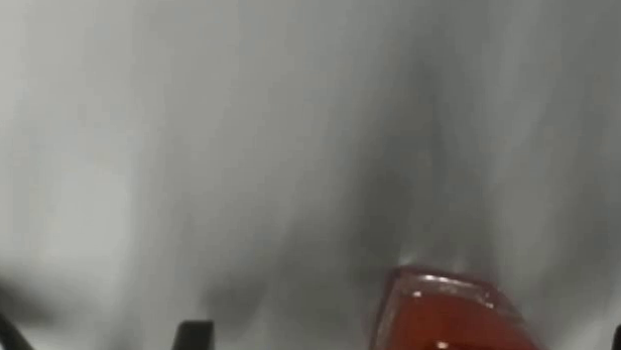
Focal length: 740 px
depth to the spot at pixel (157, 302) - 174 millimetres.
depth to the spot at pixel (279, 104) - 166 millimetres.
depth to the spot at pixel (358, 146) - 168 millimetres.
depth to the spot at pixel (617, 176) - 171 millimetres.
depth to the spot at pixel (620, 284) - 176 millimetres.
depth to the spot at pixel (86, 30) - 162 millimetres.
